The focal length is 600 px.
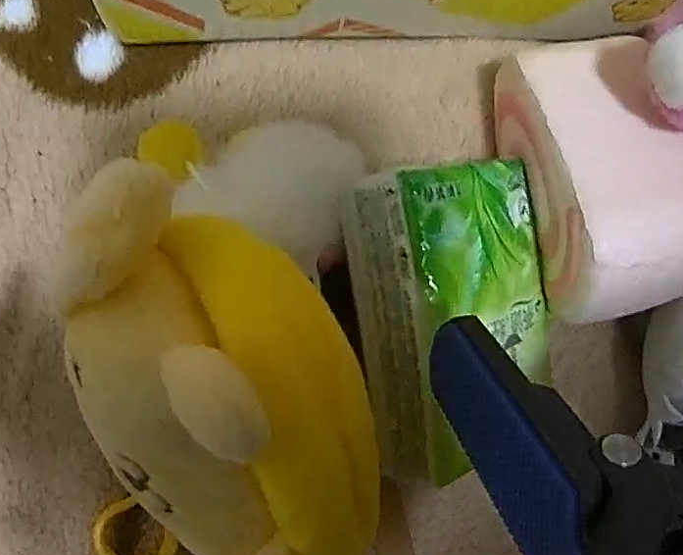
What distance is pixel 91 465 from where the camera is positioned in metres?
0.160

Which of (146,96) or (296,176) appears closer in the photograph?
(296,176)

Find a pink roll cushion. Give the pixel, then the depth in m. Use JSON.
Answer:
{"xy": [621, 184], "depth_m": 0.135}

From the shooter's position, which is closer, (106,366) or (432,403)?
(106,366)

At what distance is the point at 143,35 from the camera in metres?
0.167

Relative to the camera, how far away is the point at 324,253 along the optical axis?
144 millimetres

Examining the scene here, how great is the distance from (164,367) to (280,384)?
0.060 feet

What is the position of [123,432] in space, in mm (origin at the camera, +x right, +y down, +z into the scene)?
(-35, 27, 96)

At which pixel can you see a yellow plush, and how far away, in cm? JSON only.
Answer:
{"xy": [239, 391], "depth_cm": 8.7}

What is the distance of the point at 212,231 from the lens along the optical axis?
105 millimetres

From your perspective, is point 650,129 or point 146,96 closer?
point 650,129

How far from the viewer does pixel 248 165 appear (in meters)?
0.140

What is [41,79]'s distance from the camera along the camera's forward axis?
0.562ft

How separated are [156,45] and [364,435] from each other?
0.467 feet

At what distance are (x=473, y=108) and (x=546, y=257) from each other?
6.1cm

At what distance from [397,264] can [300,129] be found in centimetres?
4.2

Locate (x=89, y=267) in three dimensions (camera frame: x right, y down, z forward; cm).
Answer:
(-4.0, -0.1, 9.1)

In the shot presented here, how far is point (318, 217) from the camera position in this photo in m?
0.142

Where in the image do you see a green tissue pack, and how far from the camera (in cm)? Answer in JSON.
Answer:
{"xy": [454, 282], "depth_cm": 13.8}

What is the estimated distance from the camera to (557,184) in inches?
5.93
